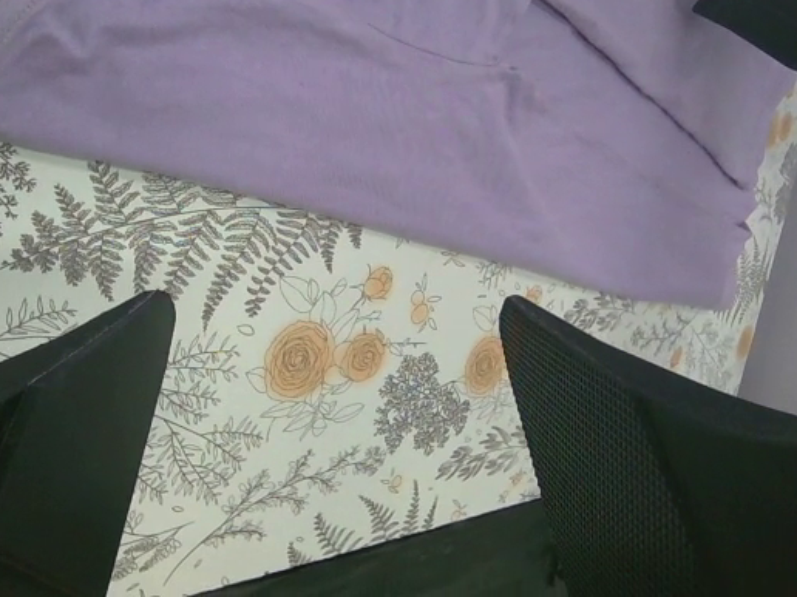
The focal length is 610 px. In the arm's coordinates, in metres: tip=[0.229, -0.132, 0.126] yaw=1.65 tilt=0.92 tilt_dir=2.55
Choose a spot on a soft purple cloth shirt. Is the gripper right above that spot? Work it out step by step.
Soft purple cloth shirt: at (439, 50)
Spot straight below the gripper: (152, 232)
Offset right in the picture ≈ 0.151 m
Offset up in the picture ≈ 0.076 m
Picture right, in the arm's axes = (cos(yaw), sin(yaw)) = (cos(1.65), sin(1.65)) = (-0.079, 0.997)
Picture up, in the arm's axes = (-sin(yaw), cos(yaw)) = (-0.997, -0.079)
Move = offset right * picture right + offset up * picture up = 0.151 * (-0.079, 0.997) + 0.076 * (-0.997, -0.079) = (-0.088, 0.145) m
Target = tip + move = (0.229, -0.132) + (-0.088, 0.145) = (0.141, 0.013) m
Distance to move = sqrt((-0.088)^2 + 0.145^2) = 0.170 m
Lined up (within 0.02 m)? 0.170 >= 0.02, so no
